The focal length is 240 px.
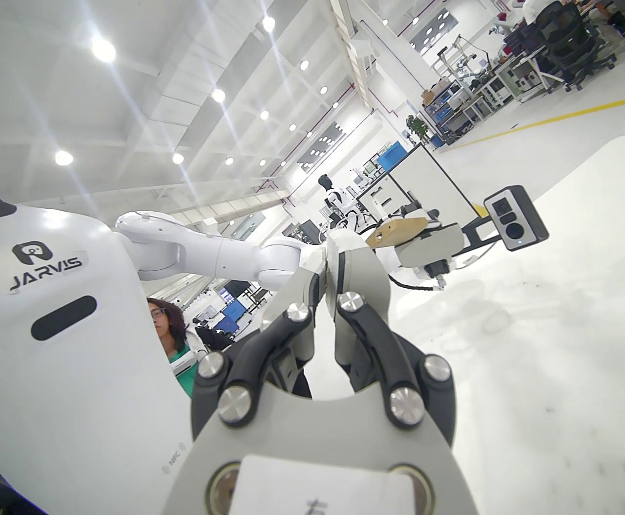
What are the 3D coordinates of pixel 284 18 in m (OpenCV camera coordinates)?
(-0.541, -3.568, 3.414)

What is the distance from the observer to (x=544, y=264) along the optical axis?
35.1 centimetres

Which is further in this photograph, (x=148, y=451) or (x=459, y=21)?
(x=459, y=21)

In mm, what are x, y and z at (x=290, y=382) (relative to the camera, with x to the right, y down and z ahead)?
(-10, 50, 85)

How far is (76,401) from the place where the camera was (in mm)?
228

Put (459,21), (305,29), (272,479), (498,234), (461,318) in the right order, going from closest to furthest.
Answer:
(272,479) → (498,234) → (461,318) → (305,29) → (459,21)

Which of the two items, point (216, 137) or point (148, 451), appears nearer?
point (148, 451)

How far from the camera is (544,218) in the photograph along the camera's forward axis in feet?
1.400

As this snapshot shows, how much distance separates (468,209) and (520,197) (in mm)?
1809

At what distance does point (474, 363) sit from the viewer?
314 millimetres

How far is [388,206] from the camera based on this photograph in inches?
76.06

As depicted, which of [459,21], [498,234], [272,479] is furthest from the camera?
[459,21]

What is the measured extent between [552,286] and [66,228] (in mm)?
659

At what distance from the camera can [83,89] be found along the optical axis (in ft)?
7.722

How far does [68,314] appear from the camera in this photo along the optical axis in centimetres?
23.8

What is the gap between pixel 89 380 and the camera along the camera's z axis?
0.244 meters

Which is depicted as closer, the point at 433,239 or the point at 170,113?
the point at 433,239

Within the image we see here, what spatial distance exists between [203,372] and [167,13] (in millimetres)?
4005

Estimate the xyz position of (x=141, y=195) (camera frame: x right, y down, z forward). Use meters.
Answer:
(-3.107, -0.924, 3.915)

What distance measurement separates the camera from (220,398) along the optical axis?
0.211 ft

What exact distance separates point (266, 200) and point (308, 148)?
5.787 feet

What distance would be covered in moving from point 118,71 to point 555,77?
18.325ft

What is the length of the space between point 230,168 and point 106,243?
5.530 metres
